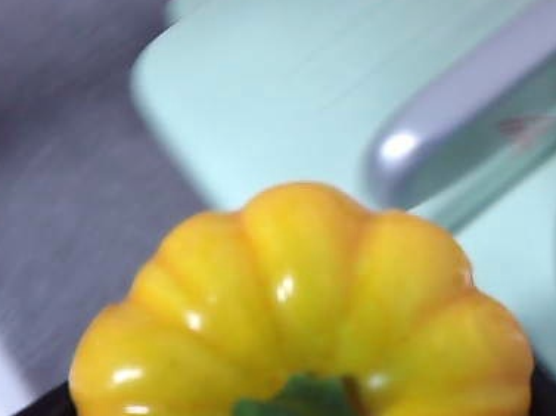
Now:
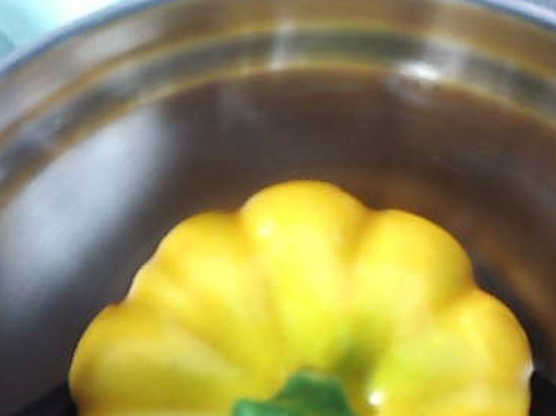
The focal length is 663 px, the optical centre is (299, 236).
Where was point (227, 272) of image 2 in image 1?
moved
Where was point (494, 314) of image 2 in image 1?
moved
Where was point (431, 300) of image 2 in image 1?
moved
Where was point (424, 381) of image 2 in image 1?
moved
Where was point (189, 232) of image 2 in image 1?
moved
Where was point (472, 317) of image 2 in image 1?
moved
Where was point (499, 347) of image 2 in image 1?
moved
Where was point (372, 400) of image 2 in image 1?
moved
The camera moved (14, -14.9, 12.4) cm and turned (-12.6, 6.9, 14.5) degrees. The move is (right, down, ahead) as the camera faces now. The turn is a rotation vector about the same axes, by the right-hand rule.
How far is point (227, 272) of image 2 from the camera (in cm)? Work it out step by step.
Match in image 1: it moved, so can't triangulate
Estimated depth ≈ 9.6 cm
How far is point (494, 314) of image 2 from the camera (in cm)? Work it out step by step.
Match in image 1: it moved, so can't triangulate
Estimated depth ≈ 9.5 cm
